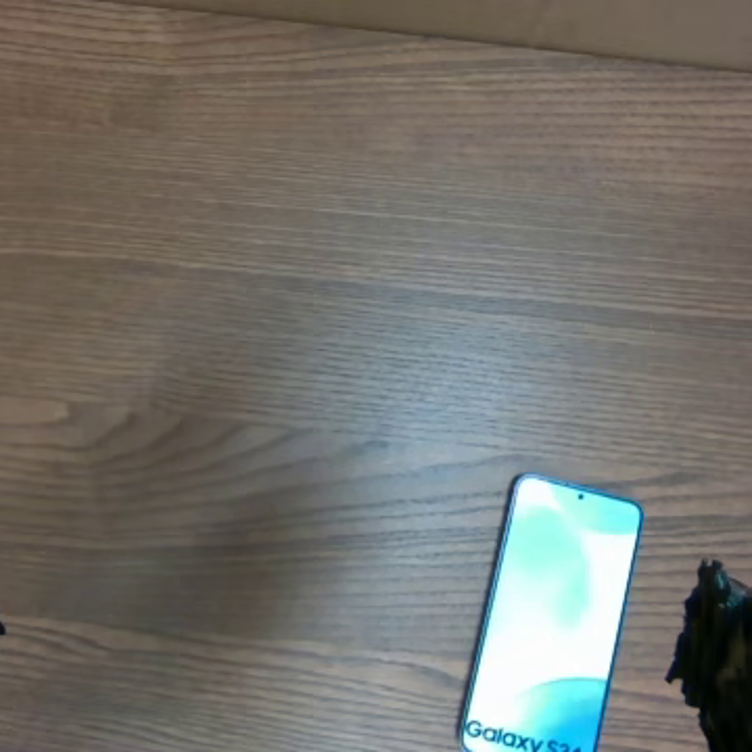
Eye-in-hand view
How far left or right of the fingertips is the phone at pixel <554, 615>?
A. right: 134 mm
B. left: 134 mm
A. right: 134 mm
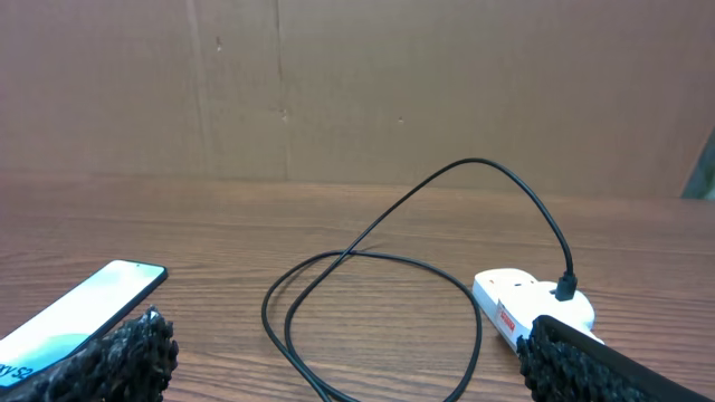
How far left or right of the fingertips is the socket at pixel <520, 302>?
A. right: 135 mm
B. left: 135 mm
A. right: 135 mm
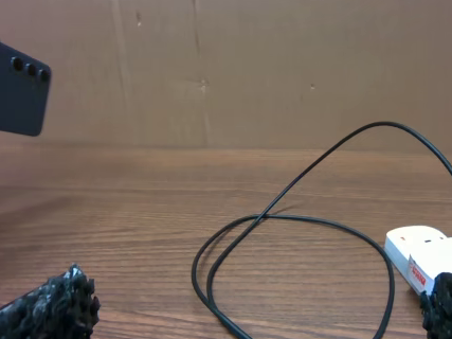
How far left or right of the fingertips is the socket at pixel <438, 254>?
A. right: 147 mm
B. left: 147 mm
A. right: 147 mm
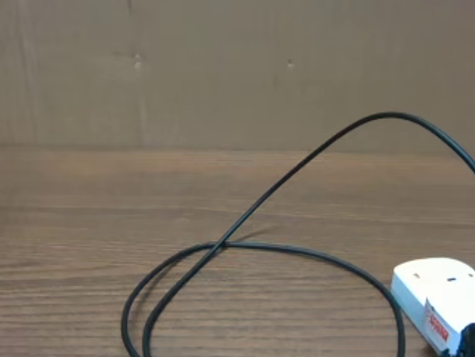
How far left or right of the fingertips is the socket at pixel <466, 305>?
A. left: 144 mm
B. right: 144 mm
B. right: 144 mm
